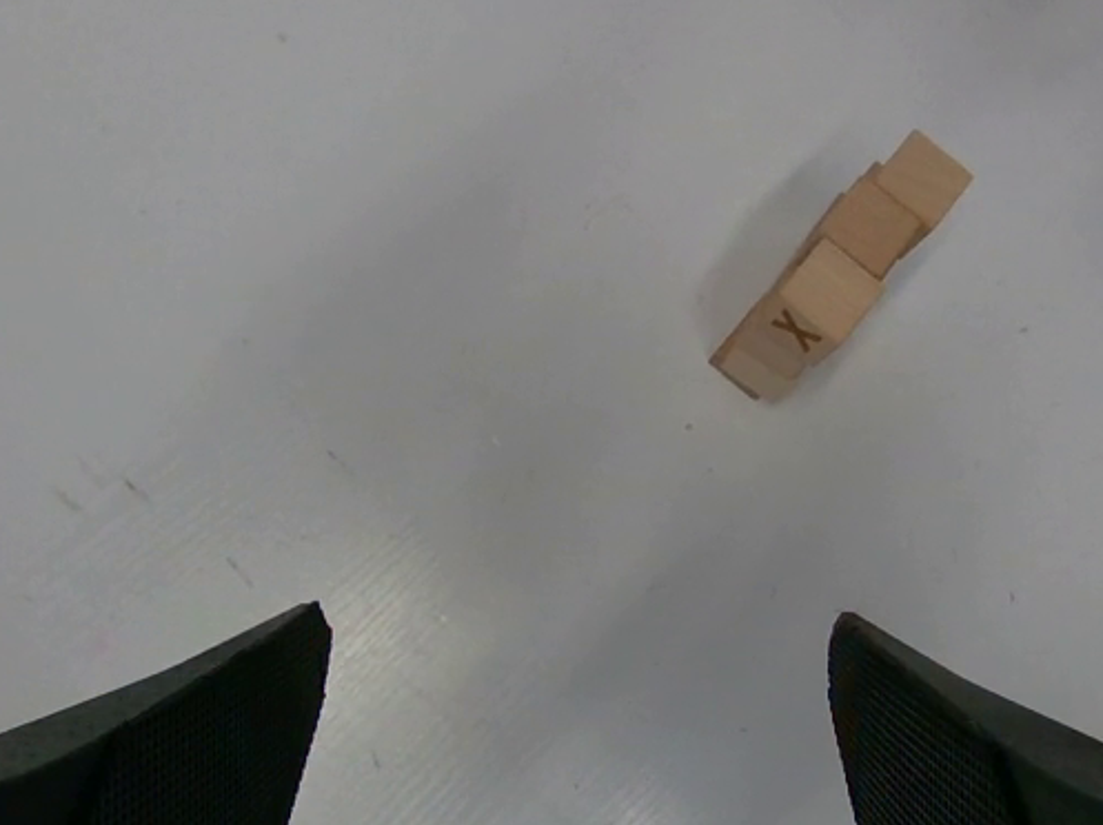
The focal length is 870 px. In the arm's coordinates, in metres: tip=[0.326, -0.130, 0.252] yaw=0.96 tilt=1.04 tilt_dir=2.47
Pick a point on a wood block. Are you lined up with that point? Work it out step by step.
Wood block: at (924, 176)
Where the gripper would land if lowered straight down: (536, 641)
Gap right in the picture ~ 0.140 m
Gap up in the picture ~ 0.177 m
Picture right, in the arm's axes = (cos(yaw), sin(yaw)) = (cos(0.96), sin(0.96)) = (0.574, 0.819)
Picture up, in the arm's axes = (-sin(yaw), cos(yaw)) = (-0.819, 0.574)
Move = gap right * picture right + gap up * picture up = 0.140 * (0.574, 0.819) + 0.177 * (-0.819, 0.574) = (-0.065, 0.216) m
Goal = tip + move = (0.326, -0.130) + (-0.065, 0.216) = (0.261, 0.086) m
Distance to move = sqrt((-0.065)**2 + 0.216**2) = 0.226 m
Lined up (within 0.02 m)? 0.226 >= 0.02, so no
